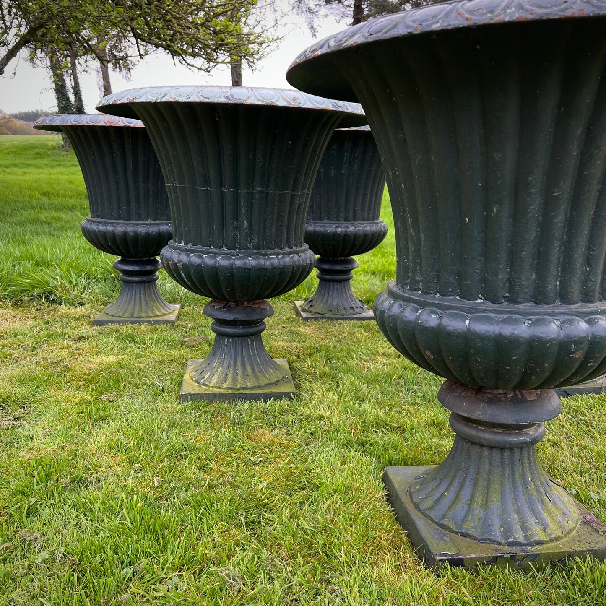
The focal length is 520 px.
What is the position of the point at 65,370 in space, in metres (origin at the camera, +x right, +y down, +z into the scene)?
(-1.22, 0.35, 2.66)

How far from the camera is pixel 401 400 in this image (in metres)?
2.42

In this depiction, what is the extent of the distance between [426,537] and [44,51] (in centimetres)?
938

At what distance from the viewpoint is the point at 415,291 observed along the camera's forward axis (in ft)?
4.48

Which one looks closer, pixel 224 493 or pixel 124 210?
pixel 224 493

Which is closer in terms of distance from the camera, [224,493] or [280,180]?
[224,493]

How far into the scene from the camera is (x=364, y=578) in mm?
1320

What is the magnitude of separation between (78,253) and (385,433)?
3.66 meters

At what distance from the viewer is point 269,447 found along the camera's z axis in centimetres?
197

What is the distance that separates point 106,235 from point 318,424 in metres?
2.00

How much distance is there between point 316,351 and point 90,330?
1.47m

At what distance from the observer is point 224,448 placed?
1.95 metres

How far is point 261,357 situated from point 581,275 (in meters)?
1.64

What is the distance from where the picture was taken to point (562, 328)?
117cm

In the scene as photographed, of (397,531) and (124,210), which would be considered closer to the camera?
(397,531)

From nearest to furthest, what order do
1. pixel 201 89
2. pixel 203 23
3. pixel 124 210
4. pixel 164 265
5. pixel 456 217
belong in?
pixel 456 217 < pixel 201 89 < pixel 164 265 < pixel 124 210 < pixel 203 23

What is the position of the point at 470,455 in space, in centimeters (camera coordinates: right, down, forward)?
(48, 44, 150)

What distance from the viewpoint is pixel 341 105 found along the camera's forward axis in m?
2.07

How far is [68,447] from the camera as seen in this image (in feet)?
6.23

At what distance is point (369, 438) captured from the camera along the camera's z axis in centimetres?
204

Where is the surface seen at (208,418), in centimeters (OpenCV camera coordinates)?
(-40, 49, 219)

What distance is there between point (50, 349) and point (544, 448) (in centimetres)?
259

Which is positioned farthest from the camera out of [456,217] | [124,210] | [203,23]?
[203,23]
